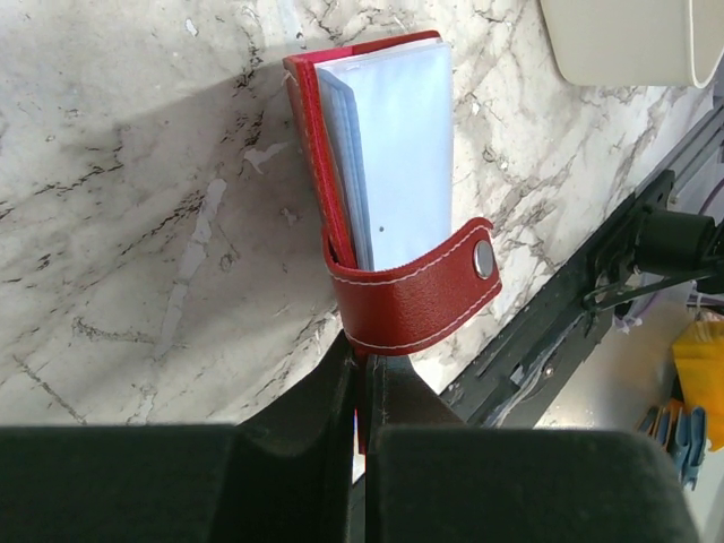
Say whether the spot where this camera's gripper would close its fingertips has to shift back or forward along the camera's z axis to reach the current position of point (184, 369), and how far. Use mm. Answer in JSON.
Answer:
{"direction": "forward", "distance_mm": 26}

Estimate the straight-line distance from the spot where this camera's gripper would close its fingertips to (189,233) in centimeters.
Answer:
6.9

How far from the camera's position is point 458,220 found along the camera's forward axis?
268 mm

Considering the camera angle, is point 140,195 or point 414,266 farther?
point 140,195

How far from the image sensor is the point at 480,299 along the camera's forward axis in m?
0.118

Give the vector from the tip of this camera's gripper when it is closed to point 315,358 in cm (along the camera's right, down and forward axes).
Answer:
(-2.2, 1.8, 6.8)

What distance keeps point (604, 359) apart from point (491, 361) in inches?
9.42

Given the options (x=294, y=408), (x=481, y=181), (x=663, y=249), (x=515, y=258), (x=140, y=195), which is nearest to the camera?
(x=294, y=408)

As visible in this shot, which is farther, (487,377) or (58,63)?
(487,377)

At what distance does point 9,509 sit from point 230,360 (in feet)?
0.524

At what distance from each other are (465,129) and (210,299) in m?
0.157

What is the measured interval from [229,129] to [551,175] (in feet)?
0.790

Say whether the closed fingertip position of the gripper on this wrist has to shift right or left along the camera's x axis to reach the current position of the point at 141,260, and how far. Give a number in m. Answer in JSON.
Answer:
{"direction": "left", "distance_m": 0.070}

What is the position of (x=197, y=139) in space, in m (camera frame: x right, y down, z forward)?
(-0.052, -0.042, 0.160)

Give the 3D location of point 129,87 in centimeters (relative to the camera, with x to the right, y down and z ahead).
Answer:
(-6.6, -5.2, 14.3)

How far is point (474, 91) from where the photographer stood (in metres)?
0.251

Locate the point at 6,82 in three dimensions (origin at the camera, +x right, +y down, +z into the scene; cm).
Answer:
(-8.6, -4.6, 12.4)

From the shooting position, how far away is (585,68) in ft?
0.935

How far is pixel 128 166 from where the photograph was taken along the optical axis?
0.485 ft

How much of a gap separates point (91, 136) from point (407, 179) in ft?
0.365

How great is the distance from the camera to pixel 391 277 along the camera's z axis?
0.105 metres

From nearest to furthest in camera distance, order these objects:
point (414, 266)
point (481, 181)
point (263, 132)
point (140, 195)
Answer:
point (414, 266)
point (140, 195)
point (263, 132)
point (481, 181)

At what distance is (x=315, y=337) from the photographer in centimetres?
21.5

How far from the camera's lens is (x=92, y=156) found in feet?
0.462

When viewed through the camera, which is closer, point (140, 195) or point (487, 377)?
point (140, 195)

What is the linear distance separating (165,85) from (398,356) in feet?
0.350

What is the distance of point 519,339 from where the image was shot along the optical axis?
356 mm
